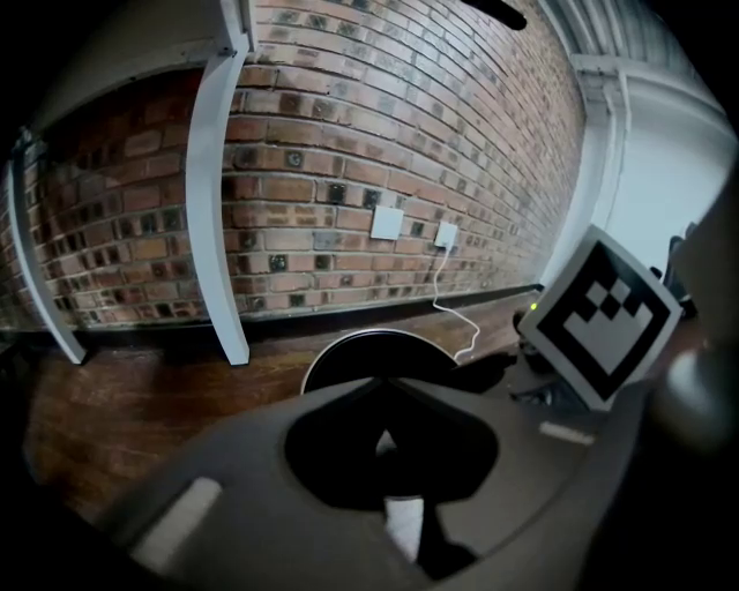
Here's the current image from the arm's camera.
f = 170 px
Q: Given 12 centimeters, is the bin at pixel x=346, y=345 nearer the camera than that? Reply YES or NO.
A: NO
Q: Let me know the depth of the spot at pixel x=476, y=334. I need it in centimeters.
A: Estimated at 69.6 centimeters.
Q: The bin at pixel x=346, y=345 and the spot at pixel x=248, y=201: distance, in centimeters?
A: About 34.3 centimeters, straight-line.
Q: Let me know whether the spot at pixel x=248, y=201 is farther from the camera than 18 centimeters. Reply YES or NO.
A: YES
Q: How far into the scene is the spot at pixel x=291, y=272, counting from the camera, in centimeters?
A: I'd say 40.9 centimeters.
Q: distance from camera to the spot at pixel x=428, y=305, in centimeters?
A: I'd say 71.0 centimeters.
